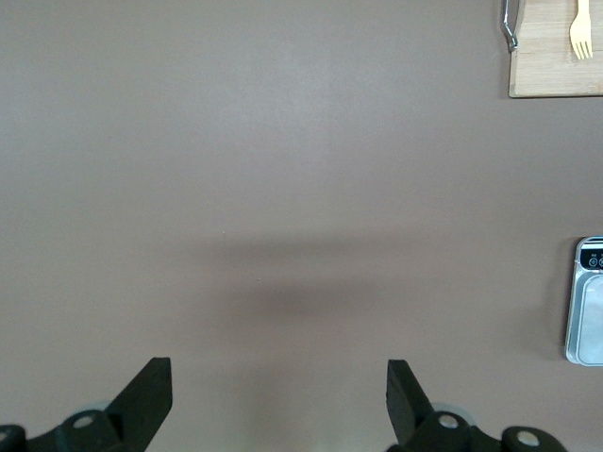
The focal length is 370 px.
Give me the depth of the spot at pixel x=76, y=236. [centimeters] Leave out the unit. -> 55.3
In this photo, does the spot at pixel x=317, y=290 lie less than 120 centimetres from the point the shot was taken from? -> Yes
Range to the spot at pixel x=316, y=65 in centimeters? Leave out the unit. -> 50.2
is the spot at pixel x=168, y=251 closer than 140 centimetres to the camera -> Yes
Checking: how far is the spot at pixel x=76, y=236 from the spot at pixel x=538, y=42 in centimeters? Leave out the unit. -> 71.3
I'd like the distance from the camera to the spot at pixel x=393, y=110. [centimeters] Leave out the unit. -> 51.2
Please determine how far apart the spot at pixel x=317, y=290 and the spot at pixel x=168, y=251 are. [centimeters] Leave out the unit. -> 23.5
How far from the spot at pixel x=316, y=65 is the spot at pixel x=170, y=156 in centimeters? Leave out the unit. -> 24.3
